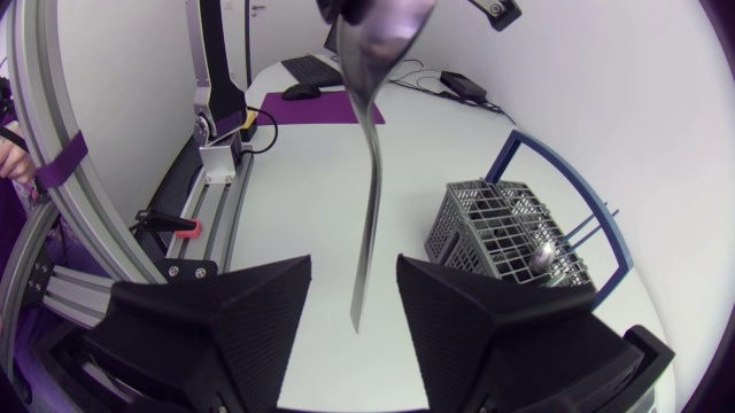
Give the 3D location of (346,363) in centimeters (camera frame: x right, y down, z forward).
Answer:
(-1.2, 18.9, 24.6)

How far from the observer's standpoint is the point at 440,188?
499 mm

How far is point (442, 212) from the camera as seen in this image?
0.32m

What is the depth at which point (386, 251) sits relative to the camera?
373 mm

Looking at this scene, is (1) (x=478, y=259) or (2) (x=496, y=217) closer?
(1) (x=478, y=259)

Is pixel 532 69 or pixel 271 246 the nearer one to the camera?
pixel 271 246

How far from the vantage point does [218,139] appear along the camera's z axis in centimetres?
36.9

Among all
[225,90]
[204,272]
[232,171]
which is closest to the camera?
[204,272]

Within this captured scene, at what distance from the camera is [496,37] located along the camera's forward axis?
866 mm

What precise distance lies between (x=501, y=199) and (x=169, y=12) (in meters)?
2.24

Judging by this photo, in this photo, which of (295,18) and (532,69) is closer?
(532,69)

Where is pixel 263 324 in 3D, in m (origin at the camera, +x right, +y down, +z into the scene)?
(-0.029, 0.040, 0.070)

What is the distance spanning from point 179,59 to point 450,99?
200.1cm

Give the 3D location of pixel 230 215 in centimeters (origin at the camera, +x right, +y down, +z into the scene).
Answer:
(-18.3, 3.2, 34.7)

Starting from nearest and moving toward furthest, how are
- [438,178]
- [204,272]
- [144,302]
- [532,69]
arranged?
[144,302], [204,272], [438,178], [532,69]

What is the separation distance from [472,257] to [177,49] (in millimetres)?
2282

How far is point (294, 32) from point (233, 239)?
8.416ft

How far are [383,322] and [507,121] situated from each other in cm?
91.8

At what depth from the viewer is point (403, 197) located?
1.530 feet

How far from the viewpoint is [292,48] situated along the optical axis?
7.691ft

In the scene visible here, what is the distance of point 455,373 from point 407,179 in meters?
0.47

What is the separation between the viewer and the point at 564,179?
602 mm

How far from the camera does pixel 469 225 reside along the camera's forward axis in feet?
0.85
